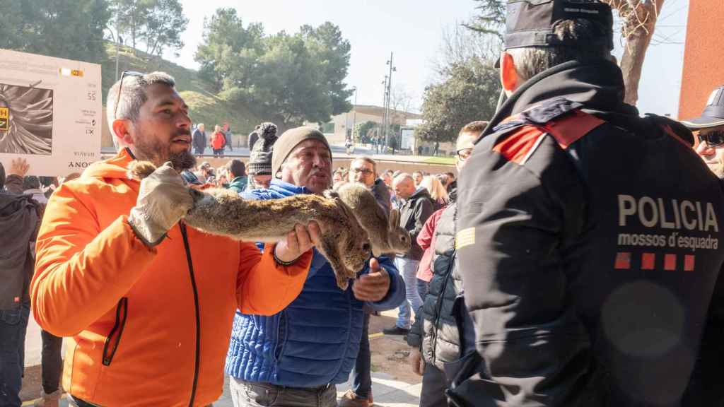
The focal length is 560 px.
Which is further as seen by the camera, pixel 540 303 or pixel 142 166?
pixel 142 166

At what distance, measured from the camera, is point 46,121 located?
6781mm

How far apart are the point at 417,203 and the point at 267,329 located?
5.10 metres

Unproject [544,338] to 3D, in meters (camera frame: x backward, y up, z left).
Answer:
(-1.49, -0.36, -0.48)

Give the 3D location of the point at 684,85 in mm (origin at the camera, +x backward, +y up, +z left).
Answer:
(-9297, 1959, -5326)

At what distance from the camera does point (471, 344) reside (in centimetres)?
223

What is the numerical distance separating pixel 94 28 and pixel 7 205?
154 feet

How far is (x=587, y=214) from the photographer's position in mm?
1589

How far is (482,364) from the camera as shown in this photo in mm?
1680

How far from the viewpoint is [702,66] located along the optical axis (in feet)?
29.5

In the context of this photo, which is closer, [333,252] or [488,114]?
[333,252]

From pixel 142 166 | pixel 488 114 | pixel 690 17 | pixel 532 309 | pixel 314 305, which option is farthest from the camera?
pixel 488 114

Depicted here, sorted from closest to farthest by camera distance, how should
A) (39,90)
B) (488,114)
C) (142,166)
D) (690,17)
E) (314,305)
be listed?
(142,166) < (314,305) < (39,90) < (690,17) < (488,114)

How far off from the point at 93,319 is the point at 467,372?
4.30 ft

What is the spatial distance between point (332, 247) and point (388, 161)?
25.7 m

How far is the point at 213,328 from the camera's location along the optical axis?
240 centimetres

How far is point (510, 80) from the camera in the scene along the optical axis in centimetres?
193

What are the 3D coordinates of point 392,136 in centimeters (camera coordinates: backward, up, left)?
(-5303, 630, -283)

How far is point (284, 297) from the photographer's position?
8.39ft

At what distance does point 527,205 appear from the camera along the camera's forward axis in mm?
1537

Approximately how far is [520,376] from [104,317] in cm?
160

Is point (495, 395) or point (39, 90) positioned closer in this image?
point (495, 395)

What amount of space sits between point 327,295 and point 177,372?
1.00 metres
